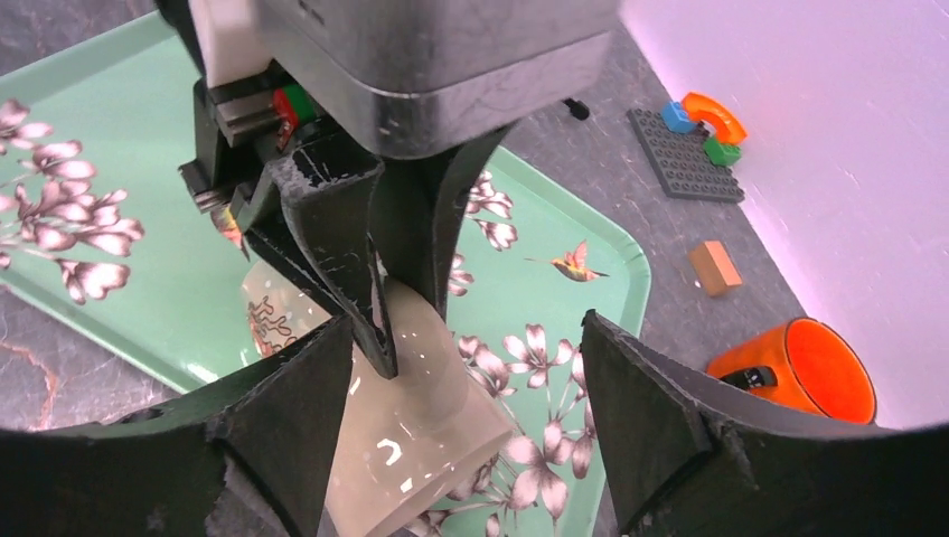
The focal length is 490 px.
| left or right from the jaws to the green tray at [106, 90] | Left. |
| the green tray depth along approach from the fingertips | 0.219 metres. |
